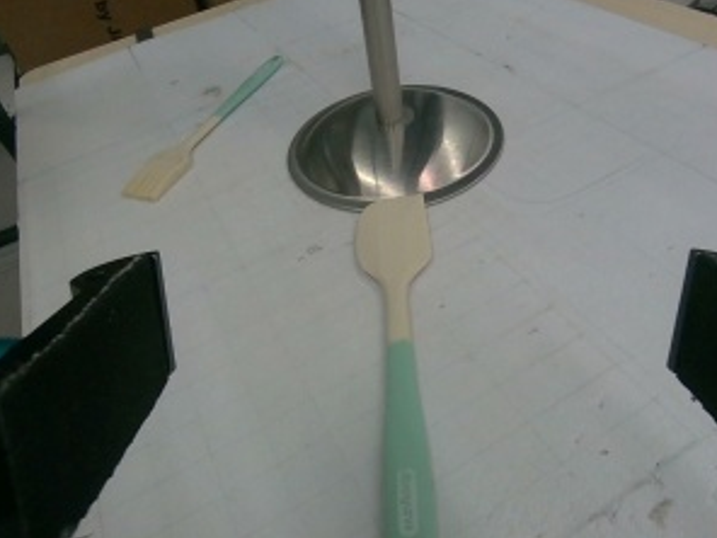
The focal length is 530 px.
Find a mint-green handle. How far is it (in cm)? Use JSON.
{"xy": [408, 478], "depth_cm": 19.5}
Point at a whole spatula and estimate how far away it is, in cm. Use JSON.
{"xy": [393, 236], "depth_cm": 29.2}
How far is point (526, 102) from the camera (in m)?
0.372
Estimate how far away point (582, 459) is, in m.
0.194
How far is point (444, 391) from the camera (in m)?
0.223
